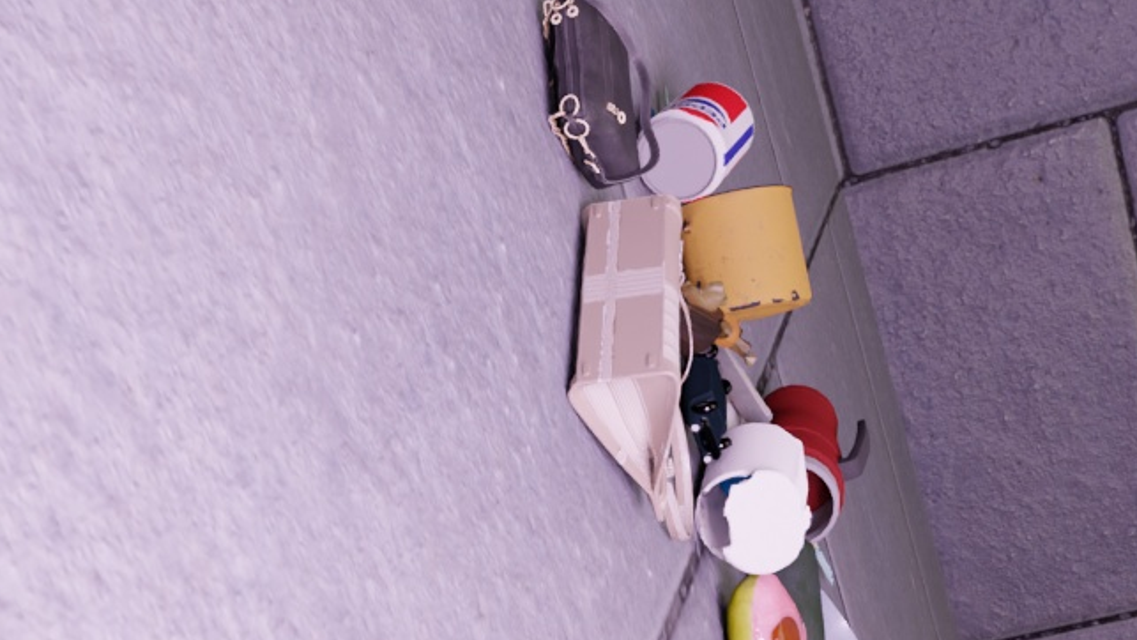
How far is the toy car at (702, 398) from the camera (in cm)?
116.8
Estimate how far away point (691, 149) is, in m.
1.225
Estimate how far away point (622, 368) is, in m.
0.976
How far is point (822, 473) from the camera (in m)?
1.321
